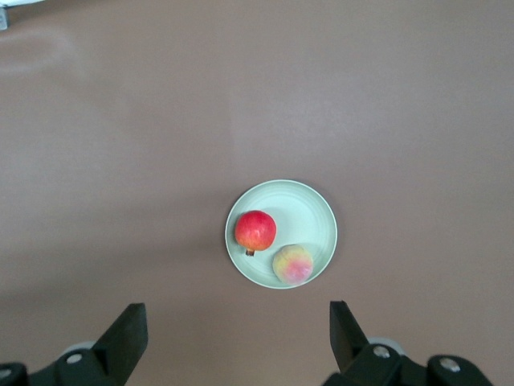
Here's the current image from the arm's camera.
From the fingertips, the distance to the red fruit at (255, 228) comes to 0.403 m.
